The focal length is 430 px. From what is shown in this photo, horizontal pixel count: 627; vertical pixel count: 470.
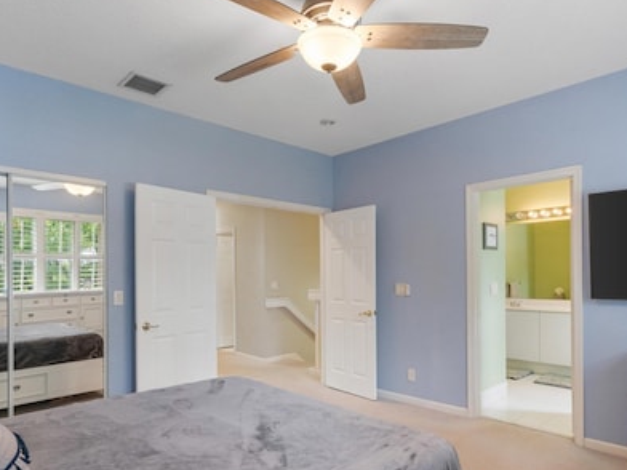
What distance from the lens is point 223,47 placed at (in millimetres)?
2766

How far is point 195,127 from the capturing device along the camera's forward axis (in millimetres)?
3946

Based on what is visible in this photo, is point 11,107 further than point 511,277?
No

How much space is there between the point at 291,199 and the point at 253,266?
2.17 meters

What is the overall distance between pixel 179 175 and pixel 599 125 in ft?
10.8

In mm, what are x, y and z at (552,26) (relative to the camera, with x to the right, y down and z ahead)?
(1355, -1169, 2588)

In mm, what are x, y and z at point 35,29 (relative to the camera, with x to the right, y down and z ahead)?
(-1591, -1164, 2554)

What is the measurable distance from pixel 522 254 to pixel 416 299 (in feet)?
8.20

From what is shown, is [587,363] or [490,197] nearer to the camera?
[587,363]

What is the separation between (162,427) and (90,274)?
6.26ft

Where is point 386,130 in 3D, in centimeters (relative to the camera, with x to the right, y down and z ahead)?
(71, -100, 433)

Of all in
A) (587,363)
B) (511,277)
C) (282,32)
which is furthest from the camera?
(511,277)

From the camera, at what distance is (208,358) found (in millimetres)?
3727

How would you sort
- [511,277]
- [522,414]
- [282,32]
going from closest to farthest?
1. [282,32]
2. [522,414]
3. [511,277]

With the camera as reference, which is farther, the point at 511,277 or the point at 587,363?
the point at 511,277

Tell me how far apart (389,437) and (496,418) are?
2625 mm

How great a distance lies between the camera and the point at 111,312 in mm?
3300

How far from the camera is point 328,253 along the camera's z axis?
4986mm

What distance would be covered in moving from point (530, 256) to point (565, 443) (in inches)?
128

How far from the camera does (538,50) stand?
2854 mm

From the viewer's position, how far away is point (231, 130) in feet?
13.8

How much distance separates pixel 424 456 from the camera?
1523 millimetres

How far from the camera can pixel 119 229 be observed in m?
3.41
